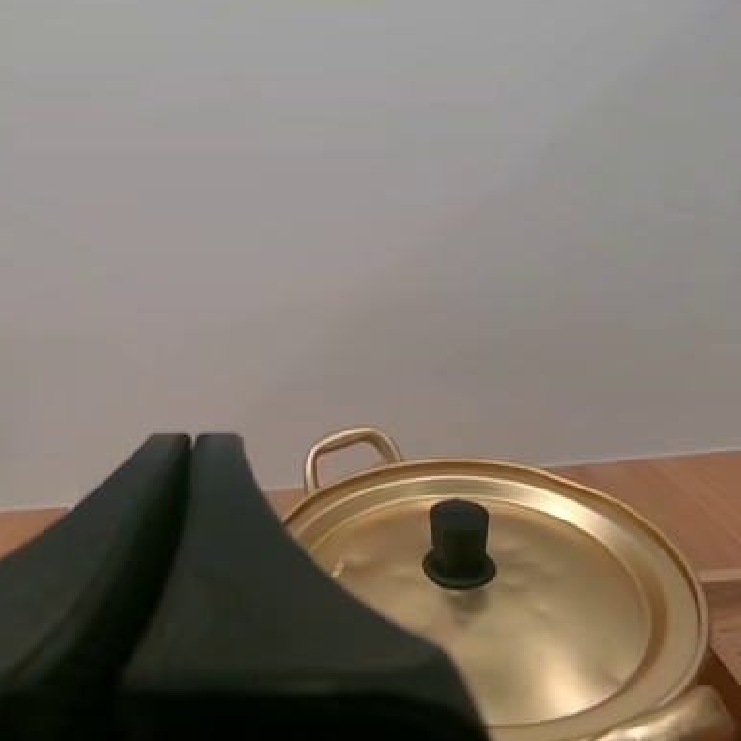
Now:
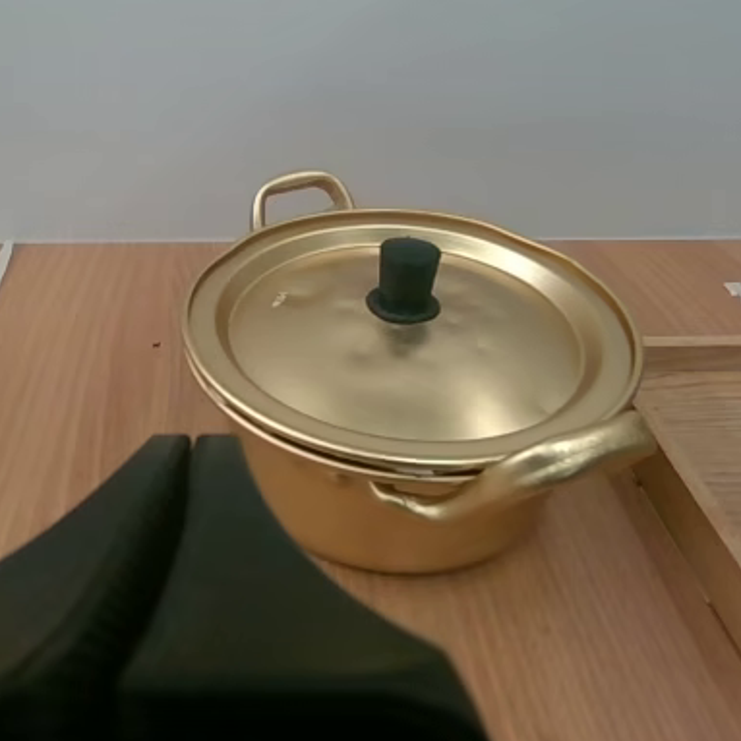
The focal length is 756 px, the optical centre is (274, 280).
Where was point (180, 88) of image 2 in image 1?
[231, 349]
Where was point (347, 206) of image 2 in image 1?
[395, 459]
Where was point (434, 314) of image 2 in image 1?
[491, 576]
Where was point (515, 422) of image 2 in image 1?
[586, 697]
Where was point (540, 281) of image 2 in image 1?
[596, 528]
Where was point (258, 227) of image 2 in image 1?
[311, 489]
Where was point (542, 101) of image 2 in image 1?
[572, 331]
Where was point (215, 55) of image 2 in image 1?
[261, 318]
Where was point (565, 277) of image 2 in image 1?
[620, 523]
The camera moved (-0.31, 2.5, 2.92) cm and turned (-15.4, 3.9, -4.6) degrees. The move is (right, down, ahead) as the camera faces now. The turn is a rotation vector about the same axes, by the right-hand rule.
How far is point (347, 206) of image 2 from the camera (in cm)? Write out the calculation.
Same point in image 1: (395, 459)
Lens distortion: small
Without the rotation = (395, 459) rotated by (15.4, -3.9, 4.6) degrees = (334, 259)
Parallax in y = 259 - 206 = 53 px
Pixels from centre = 259 - 280 = -21 px
Depth = (focal length × move down - pixels from centre × move ahead) / parallax = (756 × 2.5 - (-21) × 2.92) / 53 = (1890 - (-61.32)) / 53 = 1951.32 / 53 = 36.8 cm
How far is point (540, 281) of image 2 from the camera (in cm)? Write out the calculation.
Same point in image 1: (596, 528)
Lens distortion: small
Without the rotation = (596, 528) rotated by (15.4, -3.9, 4.6) degrees = (511, 334)
Parallax in y = 334 - 281 = 53 px
Pixels from centre = 334 - 280 = 54 px
Depth = (focal length × move down - pixels from centre × move ahead) / parallax = (756 × 2.5 - 54 × 2.92) / 53 = (1890 - 157.68) / 53 = 1732.32 / 53 = 32.7 cm
